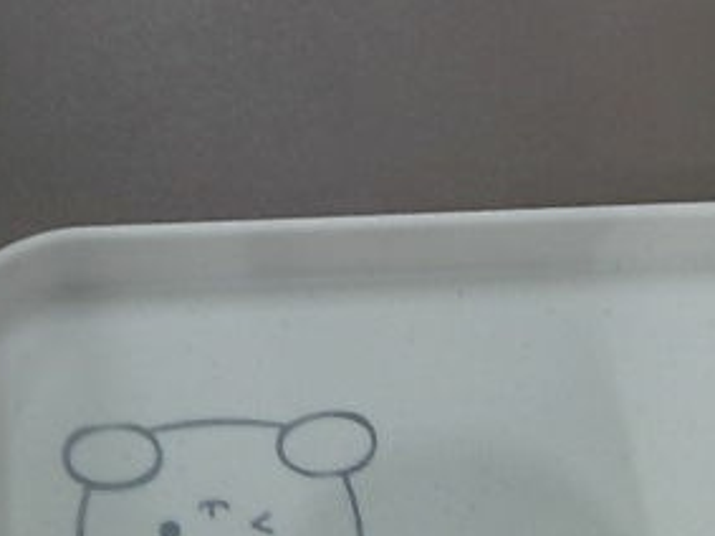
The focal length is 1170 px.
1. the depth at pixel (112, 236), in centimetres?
22.7 cm
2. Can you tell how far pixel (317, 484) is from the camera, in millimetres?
230 mm
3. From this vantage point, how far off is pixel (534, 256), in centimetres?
25.0 cm
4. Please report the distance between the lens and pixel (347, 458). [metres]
0.232 m
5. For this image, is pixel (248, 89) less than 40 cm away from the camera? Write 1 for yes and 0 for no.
1
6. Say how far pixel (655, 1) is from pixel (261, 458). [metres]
0.142 m
